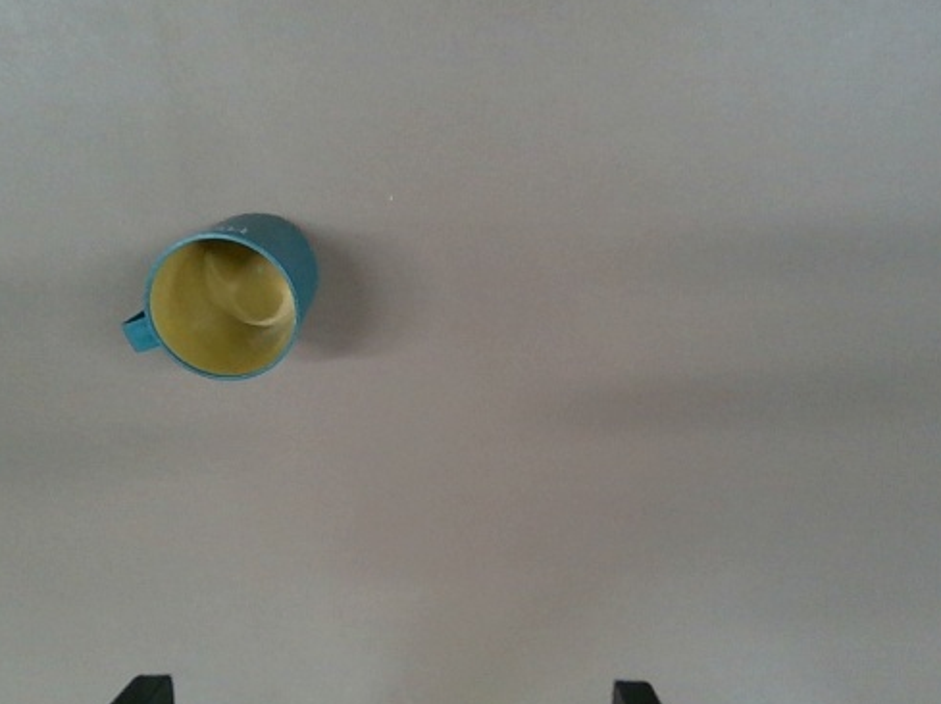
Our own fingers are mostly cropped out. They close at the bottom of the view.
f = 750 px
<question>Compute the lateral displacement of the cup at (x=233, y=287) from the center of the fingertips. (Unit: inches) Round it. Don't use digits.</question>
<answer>five inches left</answer>
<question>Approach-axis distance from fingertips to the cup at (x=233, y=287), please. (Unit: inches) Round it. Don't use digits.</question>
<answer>thirteen inches</answer>
